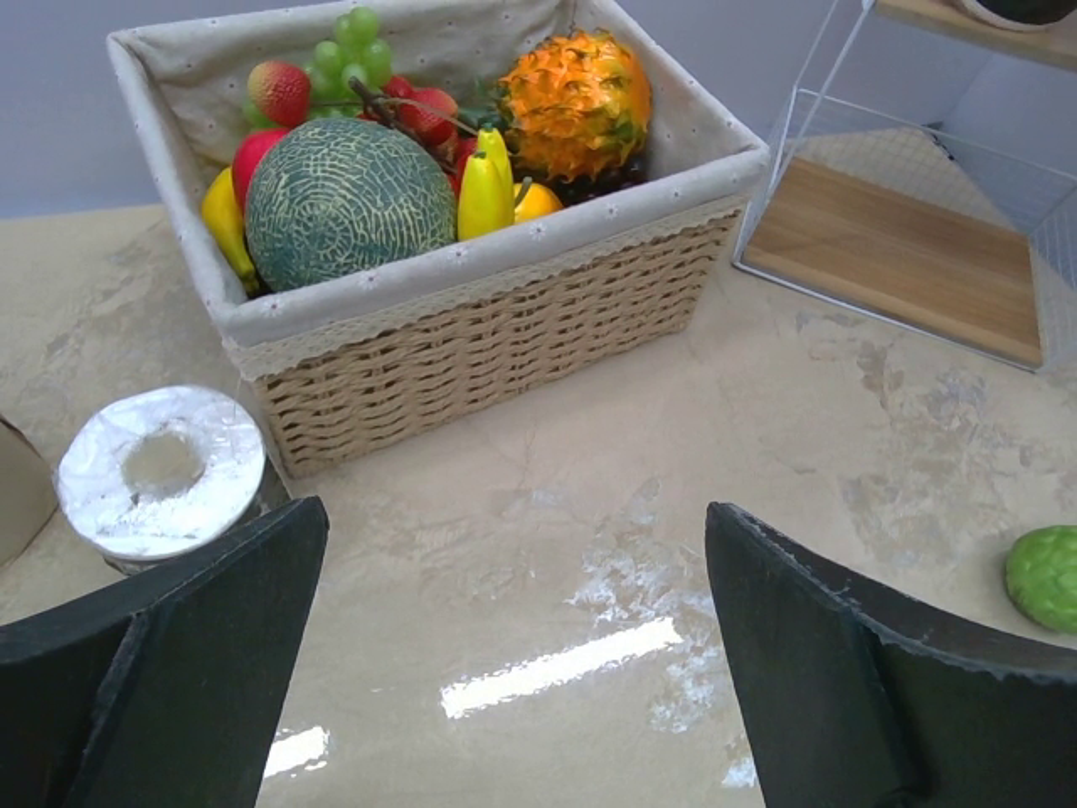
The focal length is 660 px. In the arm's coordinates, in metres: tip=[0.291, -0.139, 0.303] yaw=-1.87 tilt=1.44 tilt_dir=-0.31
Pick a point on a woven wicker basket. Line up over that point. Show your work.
Woven wicker basket: at (488, 337)
Spot straight below the gripper: (473, 725)
Offset right in the image ≈ -0.006 m (measured in the arm's xy plane; from this camera angle, the point appears right of the landing spot)
Offset up in the image ≈ 0.215 m
Image right, in the arm's axes = (cos(yaw), sin(yaw)) = (cos(-1.87), sin(-1.87)) = (-0.295, -0.956)
Image up, in the arm's axes = (-sin(yaw), cos(yaw)) = (0.956, -0.295)
Move = offset right × image right + offset up × image up = -0.006 × (-0.295, -0.956) + 0.215 × (0.956, -0.295) = (0.207, -0.058) m
Target = tip + move = (0.291, -0.139) + (0.207, -0.058) = (0.498, -0.197) m
Distance to move = √(0.207² + (-0.058)²) = 0.215 m
Lined up to begin with (within 0.02 m)? 0.215 ≥ 0.02, so no
